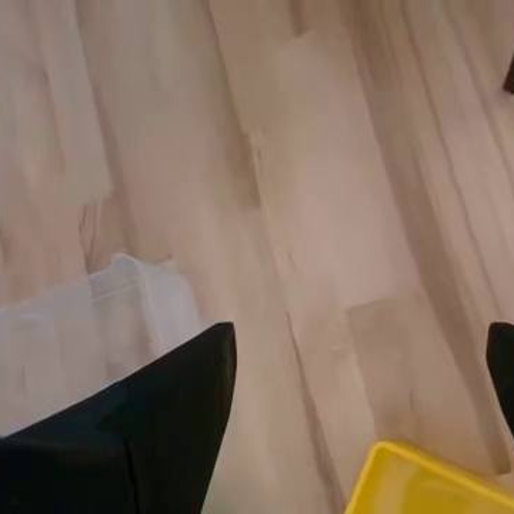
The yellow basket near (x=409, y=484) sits 298 millimeters from the gripper's fingertips.
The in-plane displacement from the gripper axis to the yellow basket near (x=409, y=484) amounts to 55 millimeters right and 233 millimeters down.
